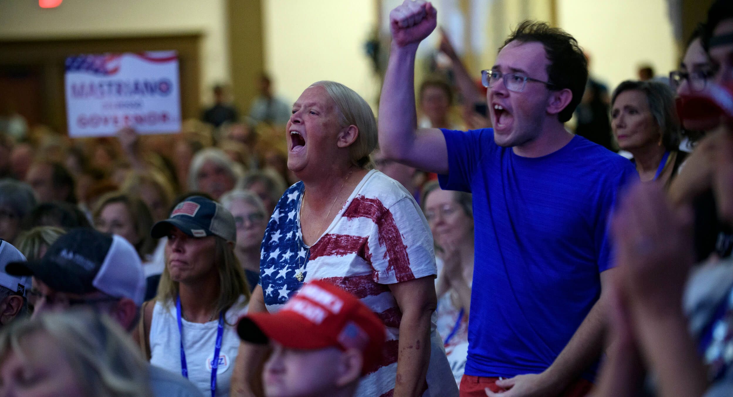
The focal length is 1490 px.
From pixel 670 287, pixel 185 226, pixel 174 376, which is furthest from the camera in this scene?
pixel 185 226

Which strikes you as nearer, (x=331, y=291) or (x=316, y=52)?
(x=331, y=291)

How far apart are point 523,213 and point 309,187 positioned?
107cm

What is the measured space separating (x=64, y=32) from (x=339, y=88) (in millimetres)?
23093

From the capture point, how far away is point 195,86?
27.4 metres

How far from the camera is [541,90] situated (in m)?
4.39

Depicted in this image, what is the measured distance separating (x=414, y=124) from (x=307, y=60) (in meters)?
22.0

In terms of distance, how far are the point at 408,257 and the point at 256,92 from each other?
2211cm

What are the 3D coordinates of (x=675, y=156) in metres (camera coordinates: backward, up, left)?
(-5.94, 0.17, -1.23)

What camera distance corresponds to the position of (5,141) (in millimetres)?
14242

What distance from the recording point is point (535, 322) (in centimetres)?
418

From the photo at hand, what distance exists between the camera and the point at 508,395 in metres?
4.11

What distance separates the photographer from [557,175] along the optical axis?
4.25 m

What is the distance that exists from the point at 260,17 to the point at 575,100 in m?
22.4

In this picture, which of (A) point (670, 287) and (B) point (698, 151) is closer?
(A) point (670, 287)

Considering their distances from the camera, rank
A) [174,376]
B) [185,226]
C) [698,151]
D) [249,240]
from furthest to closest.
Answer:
[249,240]
[185,226]
[174,376]
[698,151]

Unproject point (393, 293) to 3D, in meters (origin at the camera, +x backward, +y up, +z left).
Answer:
(-4.72, -0.30, -0.09)

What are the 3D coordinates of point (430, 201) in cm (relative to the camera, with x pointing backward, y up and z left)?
(-763, -2, -32)

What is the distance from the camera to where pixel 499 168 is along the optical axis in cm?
454

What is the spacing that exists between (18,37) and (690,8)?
54.7 ft

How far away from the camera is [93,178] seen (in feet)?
42.9

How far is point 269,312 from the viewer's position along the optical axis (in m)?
5.02

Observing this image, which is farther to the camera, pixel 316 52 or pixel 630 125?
pixel 316 52
